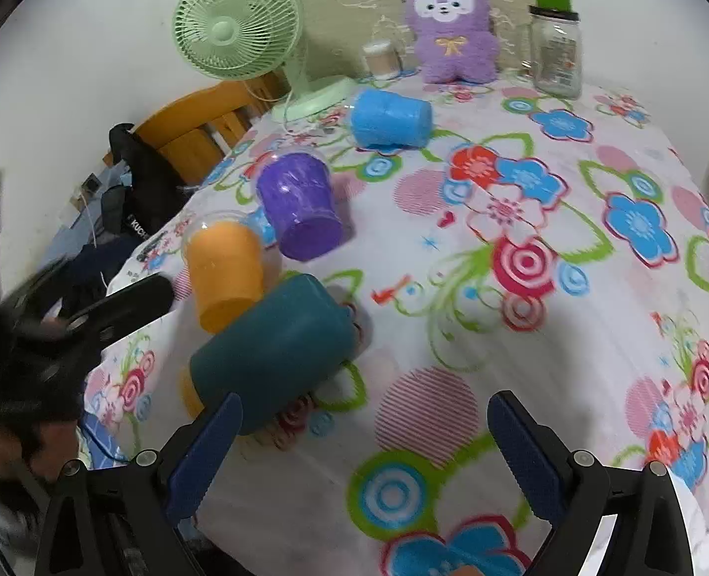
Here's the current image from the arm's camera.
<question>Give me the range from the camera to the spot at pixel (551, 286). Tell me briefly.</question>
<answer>Somewhere near 17.3 cm.</answer>
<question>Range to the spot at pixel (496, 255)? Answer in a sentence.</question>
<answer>The depth is 20.0 cm.</answer>
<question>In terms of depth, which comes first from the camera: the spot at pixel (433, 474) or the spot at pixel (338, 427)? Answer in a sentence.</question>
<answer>The spot at pixel (433, 474) is nearer.</answer>
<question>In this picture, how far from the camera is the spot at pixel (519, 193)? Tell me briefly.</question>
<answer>22.5 cm, roughly.</answer>
